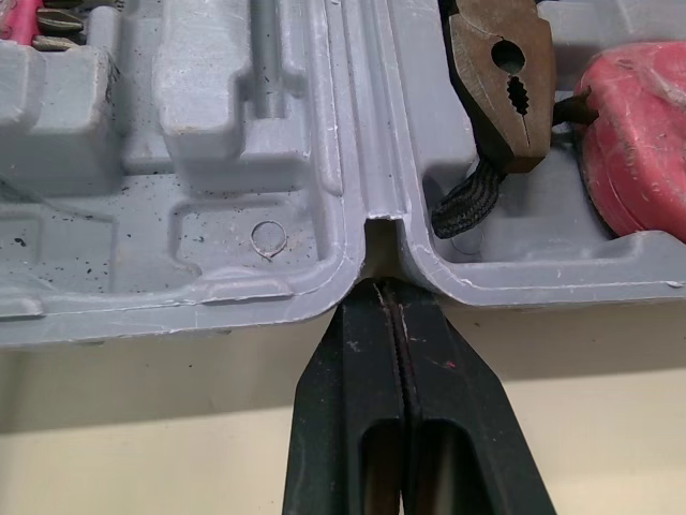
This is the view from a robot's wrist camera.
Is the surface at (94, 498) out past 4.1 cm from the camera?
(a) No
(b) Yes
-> b
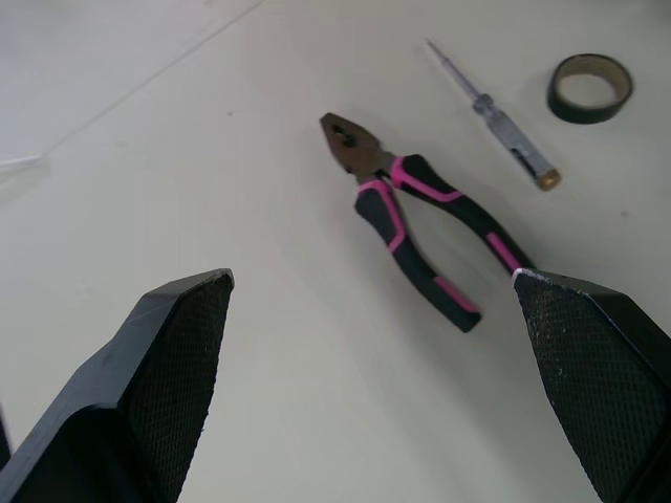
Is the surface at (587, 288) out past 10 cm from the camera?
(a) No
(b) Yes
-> a
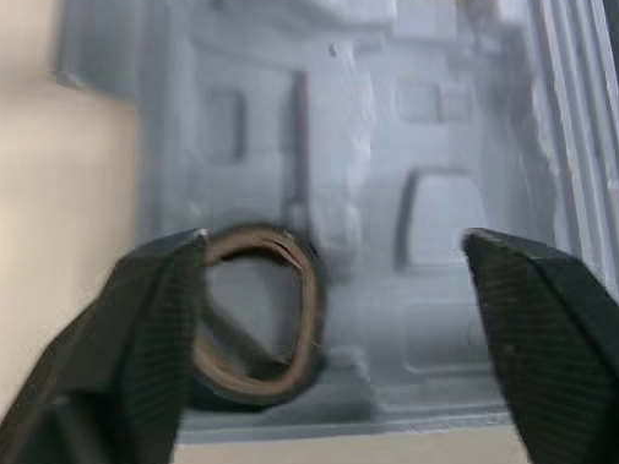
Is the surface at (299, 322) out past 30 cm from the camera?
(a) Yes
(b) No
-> b
